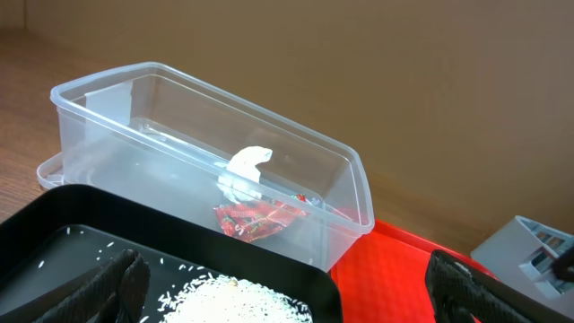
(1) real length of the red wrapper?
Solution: approx. 75mm
